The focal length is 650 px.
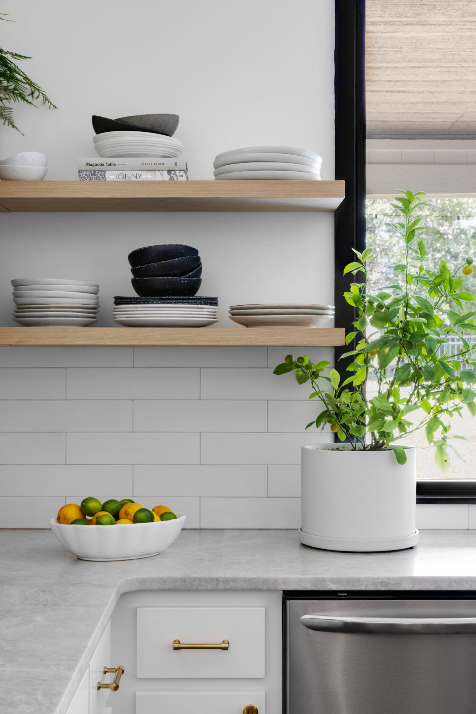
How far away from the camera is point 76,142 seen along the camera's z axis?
6.50 feet

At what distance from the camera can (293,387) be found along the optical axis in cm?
197

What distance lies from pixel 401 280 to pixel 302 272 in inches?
12.5

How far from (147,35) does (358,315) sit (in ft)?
3.52

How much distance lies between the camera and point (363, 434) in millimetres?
1702

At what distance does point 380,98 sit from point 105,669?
1770 millimetres

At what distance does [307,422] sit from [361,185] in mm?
746

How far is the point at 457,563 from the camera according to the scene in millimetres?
1557

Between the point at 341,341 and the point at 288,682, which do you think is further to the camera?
the point at 341,341

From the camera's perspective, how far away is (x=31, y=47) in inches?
78.2

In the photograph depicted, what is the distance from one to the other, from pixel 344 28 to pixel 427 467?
1.36 m

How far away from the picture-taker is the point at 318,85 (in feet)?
6.52

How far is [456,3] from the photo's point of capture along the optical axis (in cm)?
202

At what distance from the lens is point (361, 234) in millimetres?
1986

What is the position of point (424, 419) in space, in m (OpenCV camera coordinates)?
(0.50, 0.17, 1.74)

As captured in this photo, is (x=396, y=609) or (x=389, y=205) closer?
(x=396, y=609)

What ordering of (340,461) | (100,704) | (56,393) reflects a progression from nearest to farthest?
1. (100,704)
2. (340,461)
3. (56,393)

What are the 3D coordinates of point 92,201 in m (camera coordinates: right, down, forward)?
(-0.40, -0.43, 1.79)

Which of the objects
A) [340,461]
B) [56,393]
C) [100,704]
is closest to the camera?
[100,704]

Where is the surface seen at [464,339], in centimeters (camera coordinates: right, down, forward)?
(55, -4, 159)

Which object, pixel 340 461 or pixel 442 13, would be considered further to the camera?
pixel 442 13

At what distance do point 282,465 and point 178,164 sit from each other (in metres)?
0.92

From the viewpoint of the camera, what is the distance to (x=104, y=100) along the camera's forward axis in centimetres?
199
